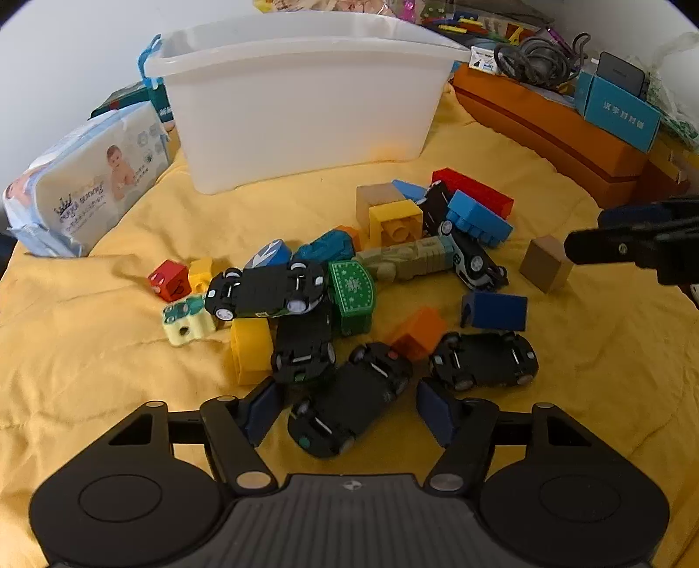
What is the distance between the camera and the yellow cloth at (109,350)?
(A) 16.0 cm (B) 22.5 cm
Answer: (A) 16.0 cm
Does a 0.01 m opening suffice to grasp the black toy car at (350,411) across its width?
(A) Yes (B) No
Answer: (B) No
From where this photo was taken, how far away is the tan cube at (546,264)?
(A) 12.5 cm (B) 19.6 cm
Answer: (B) 19.6 cm
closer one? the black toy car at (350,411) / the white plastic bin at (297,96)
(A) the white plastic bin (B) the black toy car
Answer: (B) the black toy car
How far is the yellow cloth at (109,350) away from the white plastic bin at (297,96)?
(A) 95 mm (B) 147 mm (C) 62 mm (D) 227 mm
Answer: (D) 227 mm
